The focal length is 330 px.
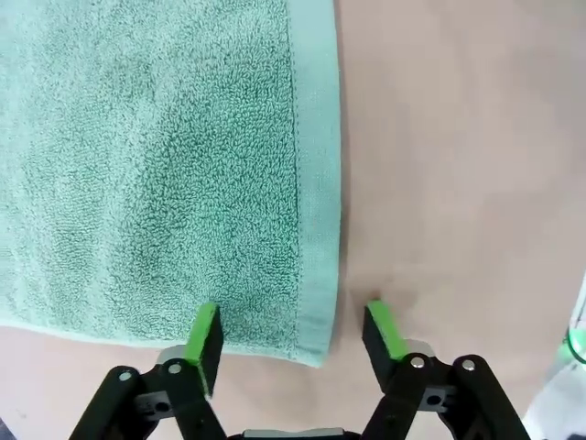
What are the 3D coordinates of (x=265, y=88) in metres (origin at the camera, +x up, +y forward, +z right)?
(0.052, 0.120, -0.010)

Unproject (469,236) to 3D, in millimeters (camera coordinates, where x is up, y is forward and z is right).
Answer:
(-5, 131, 77)

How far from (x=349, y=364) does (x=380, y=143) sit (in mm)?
109

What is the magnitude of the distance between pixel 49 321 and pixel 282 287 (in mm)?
165

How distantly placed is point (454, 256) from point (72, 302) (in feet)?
0.684

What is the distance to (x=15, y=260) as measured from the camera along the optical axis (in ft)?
0.533

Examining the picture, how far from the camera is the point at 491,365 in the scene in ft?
0.500

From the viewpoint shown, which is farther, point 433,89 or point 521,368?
point 521,368

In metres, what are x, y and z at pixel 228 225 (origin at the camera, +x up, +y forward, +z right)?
(0.000, 0.139, -0.027)

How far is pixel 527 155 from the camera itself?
116 millimetres

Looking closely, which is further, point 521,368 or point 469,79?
point 521,368

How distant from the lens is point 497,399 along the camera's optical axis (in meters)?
0.074

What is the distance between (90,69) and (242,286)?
0.125 metres

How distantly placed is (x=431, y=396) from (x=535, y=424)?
7.38 inches

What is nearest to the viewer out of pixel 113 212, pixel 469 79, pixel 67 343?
pixel 469 79

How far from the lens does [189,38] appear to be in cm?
11.5

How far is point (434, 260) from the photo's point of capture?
0.446 feet

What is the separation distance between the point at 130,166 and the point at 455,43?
147 millimetres

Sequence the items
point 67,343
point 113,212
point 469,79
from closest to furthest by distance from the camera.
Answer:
point 469,79
point 113,212
point 67,343

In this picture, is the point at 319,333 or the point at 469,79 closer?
the point at 469,79

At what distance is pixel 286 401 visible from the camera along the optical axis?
6.73 inches

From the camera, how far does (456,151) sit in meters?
0.120

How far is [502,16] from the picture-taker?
0.098 m
